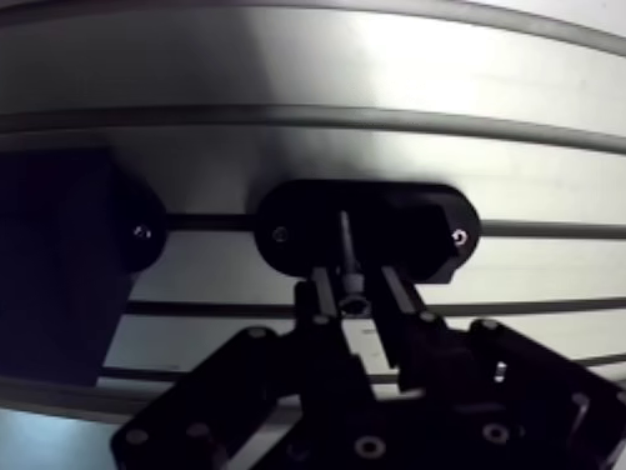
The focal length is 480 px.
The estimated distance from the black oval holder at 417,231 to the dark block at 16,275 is 6.2 in.
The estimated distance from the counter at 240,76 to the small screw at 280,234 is 2.7 in.
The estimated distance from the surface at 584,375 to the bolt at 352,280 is 3.6 in.
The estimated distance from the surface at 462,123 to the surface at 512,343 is 4.4 in.
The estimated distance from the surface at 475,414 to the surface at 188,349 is 7.5 in.
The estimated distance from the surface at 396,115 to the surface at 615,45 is 4.9 in.
